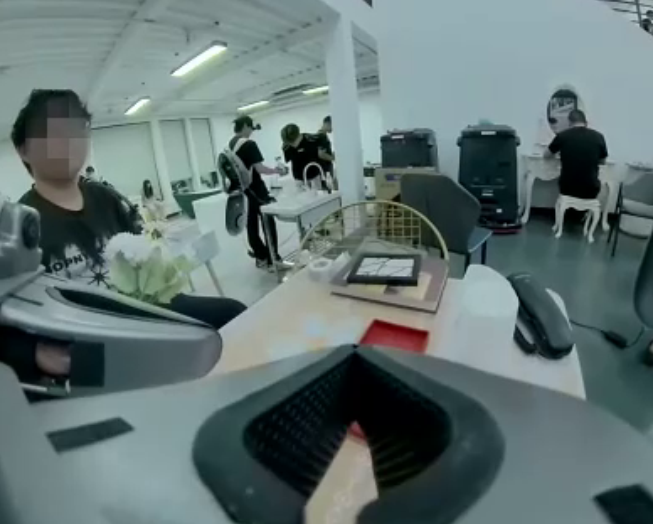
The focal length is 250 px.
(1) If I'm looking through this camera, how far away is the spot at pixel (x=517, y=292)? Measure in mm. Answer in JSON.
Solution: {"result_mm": 377}
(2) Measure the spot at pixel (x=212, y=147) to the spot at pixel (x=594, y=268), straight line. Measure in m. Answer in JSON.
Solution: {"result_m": 6.106}
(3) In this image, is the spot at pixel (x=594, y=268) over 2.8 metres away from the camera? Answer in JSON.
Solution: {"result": false}
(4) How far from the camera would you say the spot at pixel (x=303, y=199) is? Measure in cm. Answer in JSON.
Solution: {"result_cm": 224.3}
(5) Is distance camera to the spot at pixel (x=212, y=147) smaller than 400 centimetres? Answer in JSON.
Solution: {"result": false}
